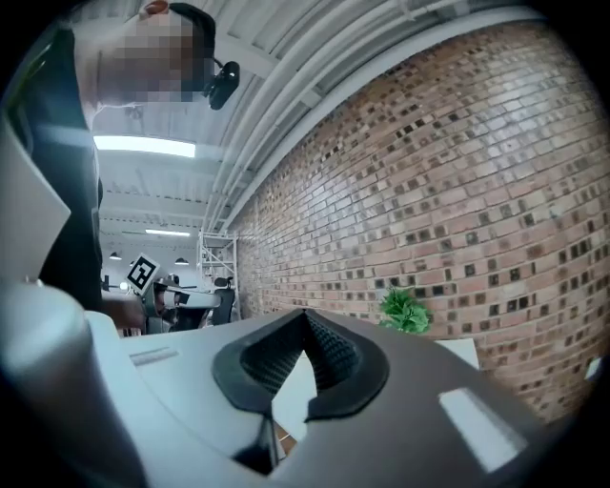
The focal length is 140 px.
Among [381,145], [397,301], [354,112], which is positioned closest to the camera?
[397,301]

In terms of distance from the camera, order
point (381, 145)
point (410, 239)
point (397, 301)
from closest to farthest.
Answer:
point (397, 301) → point (410, 239) → point (381, 145)

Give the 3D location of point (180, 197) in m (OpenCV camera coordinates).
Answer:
(-2.842, -0.948, 2.619)

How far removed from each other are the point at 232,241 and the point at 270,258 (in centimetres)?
148.6

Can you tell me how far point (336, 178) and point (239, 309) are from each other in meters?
2.483

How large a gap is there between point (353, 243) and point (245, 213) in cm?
195.3

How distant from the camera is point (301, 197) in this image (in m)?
1.166

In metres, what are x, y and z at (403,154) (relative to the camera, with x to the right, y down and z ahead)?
(0.493, -0.426, 0.585)

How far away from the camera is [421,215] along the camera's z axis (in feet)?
1.745

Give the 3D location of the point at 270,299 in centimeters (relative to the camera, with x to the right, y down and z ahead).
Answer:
(-37.8, 64.5, 145.4)

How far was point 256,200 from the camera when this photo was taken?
189.4 cm

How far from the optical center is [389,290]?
2.026 feet

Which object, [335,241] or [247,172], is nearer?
[335,241]

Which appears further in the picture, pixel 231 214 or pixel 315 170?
pixel 231 214

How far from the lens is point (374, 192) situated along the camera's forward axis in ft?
2.333

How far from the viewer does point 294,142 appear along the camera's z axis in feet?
4.323

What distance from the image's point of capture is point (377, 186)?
694mm

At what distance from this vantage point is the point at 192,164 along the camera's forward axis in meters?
1.712

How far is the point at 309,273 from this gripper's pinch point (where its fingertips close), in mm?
950

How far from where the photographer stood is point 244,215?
2261 mm

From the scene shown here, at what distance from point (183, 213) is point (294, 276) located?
3282mm

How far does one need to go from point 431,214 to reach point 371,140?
1.806ft

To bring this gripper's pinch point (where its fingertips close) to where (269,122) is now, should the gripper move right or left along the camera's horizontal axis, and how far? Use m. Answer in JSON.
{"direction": "left", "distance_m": 0.348}

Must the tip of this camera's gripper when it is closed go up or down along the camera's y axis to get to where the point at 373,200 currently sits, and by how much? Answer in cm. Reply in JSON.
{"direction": "up", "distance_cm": 25.9}

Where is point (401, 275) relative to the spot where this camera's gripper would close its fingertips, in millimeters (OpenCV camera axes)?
(449, 115, 477)

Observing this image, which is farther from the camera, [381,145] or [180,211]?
[180,211]

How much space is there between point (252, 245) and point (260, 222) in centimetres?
38.0
